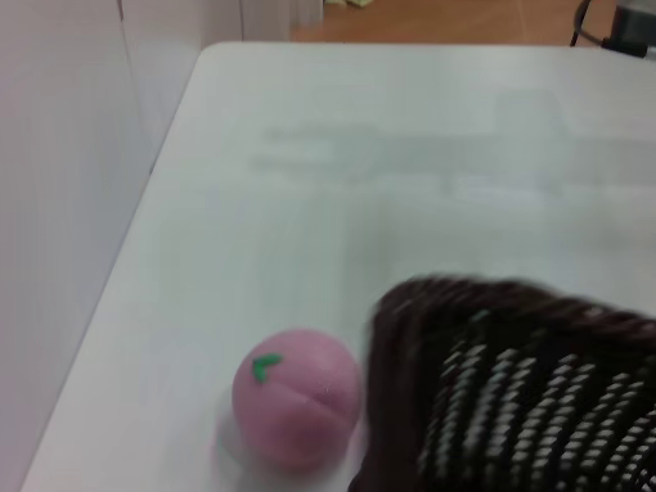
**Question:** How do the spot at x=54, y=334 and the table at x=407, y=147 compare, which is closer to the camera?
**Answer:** the spot at x=54, y=334

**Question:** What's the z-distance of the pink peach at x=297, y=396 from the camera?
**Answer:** ~34.7 centimetres

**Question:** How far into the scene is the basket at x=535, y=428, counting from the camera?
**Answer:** ~34.2 centimetres

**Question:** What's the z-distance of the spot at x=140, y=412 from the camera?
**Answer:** ~40.4 centimetres

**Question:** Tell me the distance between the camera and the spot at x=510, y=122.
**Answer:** ~61.9 centimetres

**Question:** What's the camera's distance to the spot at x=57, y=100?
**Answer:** ~40.1 centimetres

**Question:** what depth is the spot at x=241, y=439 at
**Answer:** ~39.4 centimetres

